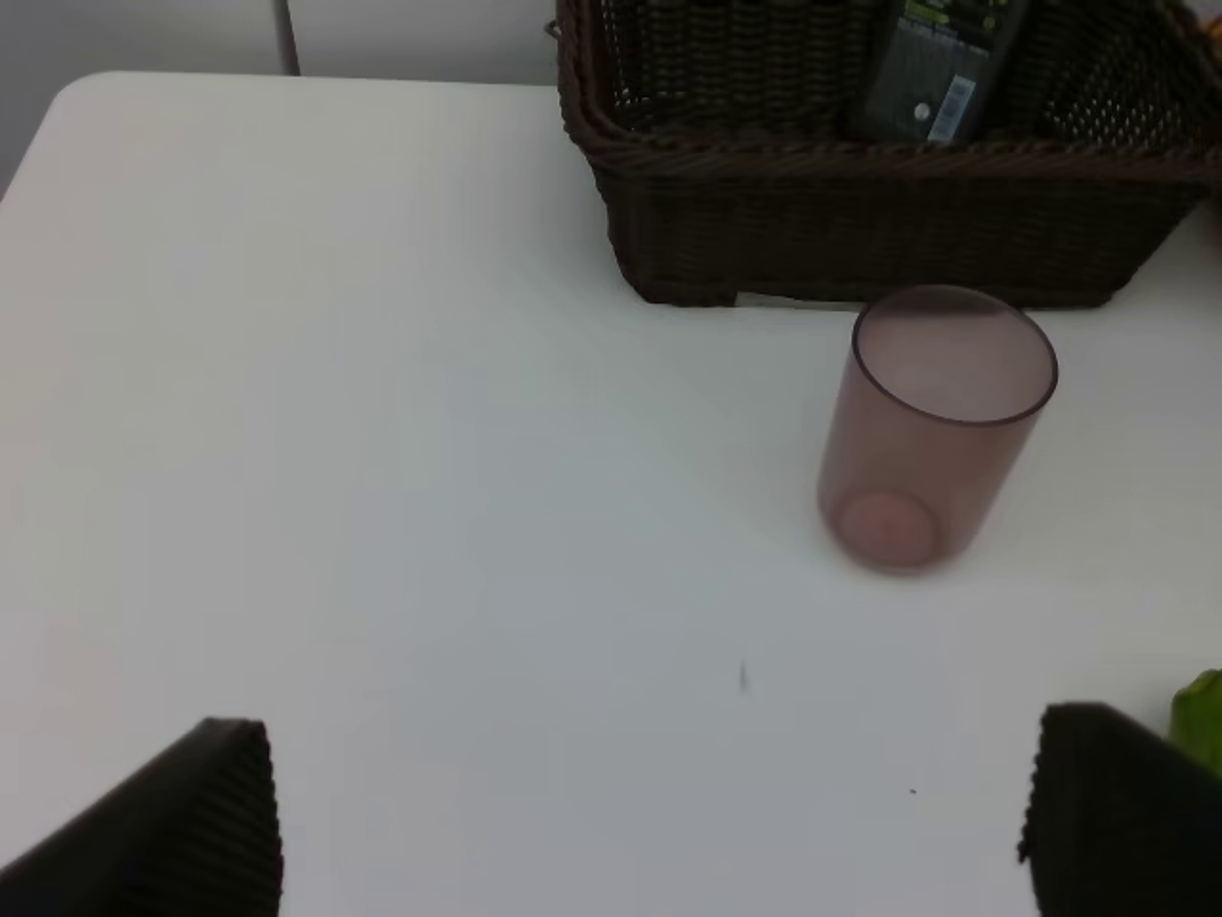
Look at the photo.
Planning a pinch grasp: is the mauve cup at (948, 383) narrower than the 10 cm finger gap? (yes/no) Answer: Yes
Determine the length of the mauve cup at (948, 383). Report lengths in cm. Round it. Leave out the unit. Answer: 11
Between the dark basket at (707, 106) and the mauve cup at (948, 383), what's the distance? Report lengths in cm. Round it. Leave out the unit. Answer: 28
